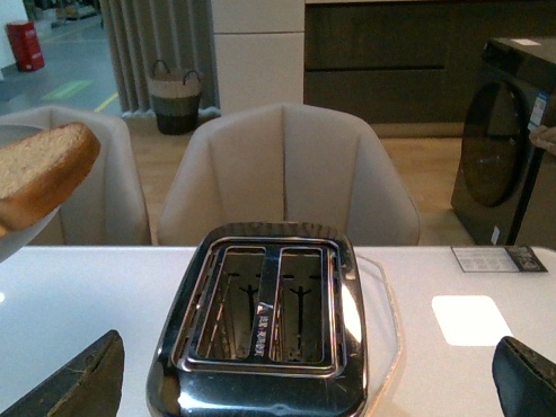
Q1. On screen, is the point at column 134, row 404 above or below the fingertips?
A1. Below

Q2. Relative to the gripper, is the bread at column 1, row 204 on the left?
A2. Yes

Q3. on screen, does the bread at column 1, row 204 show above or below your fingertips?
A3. Above

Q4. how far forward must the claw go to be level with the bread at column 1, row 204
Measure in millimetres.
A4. 134 mm

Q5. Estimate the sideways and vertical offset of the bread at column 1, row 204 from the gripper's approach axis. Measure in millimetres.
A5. Left: 147 mm / down: 26 mm

